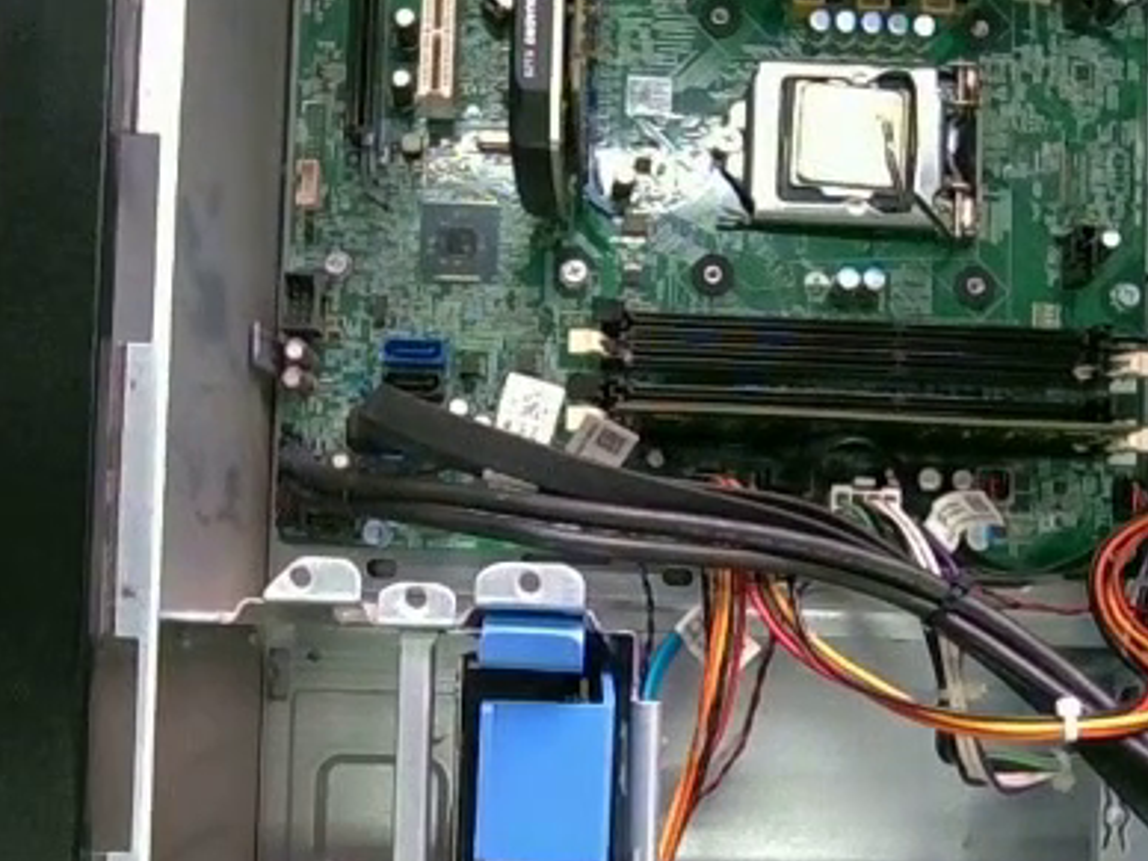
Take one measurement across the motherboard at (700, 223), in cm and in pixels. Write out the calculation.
Actual span ≈ 24.5 cm
Endpoints: (288, 223), (1143, 223)
Span in the image = 1143 - 288 = 855 px
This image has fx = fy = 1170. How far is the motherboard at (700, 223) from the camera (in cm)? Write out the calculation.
Distance from the camera = focal length * actual span / span in the image = 1170 * 24.5 / 855 = 33.5 cm
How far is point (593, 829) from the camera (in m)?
0.18
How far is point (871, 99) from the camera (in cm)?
32.8
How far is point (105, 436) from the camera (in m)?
0.17
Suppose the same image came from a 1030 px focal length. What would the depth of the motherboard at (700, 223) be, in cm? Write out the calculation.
Distance from the camera = focal length * actual span / span in the image = 1030 * 24.5 / 855 = 29.5 cm
